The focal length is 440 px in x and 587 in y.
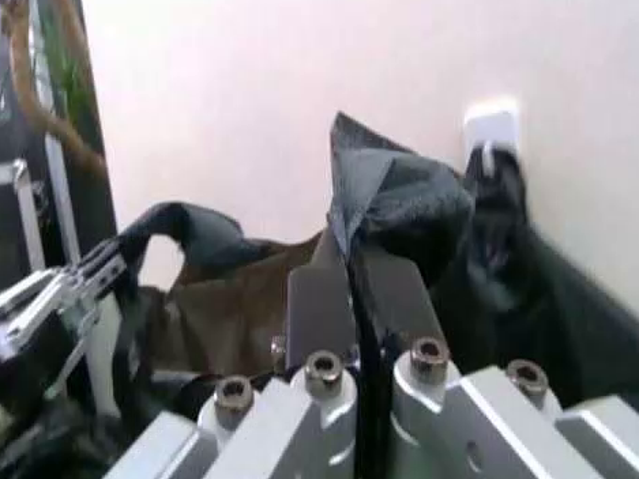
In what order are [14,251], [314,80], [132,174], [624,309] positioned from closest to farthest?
[624,309], [314,80], [132,174], [14,251]

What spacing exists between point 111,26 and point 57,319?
1.751 ft

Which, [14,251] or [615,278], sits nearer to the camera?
[615,278]

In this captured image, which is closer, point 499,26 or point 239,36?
point 499,26

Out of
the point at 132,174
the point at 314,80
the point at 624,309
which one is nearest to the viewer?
the point at 624,309

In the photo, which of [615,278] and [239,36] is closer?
[615,278]

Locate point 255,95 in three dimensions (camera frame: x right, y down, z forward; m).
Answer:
(-0.085, -0.142, 0.582)

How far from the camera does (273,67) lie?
1.849ft

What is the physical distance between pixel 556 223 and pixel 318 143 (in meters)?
0.268

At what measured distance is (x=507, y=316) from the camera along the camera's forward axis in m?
0.437

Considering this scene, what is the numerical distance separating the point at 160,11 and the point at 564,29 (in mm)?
520

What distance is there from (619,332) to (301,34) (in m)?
0.404

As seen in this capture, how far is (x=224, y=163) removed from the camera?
623mm

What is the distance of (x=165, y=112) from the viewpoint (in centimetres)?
66.2

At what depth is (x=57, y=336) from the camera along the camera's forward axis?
27.6cm

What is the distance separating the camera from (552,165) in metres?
0.434

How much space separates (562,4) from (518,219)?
15.1cm

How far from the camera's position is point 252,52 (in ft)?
1.886

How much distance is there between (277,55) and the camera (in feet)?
1.830

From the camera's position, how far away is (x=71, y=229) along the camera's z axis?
137.2 centimetres

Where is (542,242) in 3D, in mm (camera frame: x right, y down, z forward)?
(211, 2, 429)

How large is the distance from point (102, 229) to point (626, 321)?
1.395 meters

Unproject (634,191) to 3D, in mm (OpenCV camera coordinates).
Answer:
(280, -32, 406)
